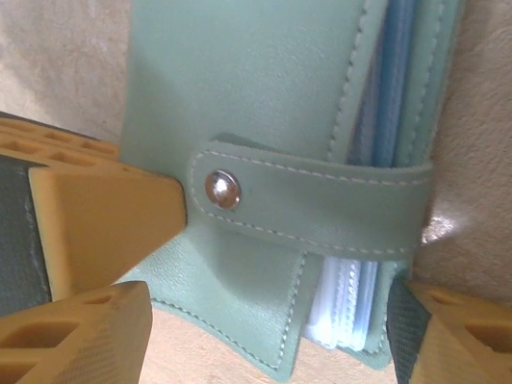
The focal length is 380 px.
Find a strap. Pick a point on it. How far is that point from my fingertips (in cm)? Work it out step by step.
Where the fingertips would meet: at (271, 298), depth ≈ 9.4 cm
Strap: at (302, 204), depth ≈ 8.0 cm
Ahead = object depth − fingertip depth = 8.0 − 9.4 = -1.4 cm
Right of the fingertips ≈ 0.6 cm
Down from the fingertips ≈ -2.5 cm
Total distance = √(ahead² + right² + down²) = √((-1.4)² + 0.6² + (-2.5)²) = 2.9 cm
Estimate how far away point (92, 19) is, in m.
0.14
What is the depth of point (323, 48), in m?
0.07
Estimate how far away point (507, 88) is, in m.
0.07
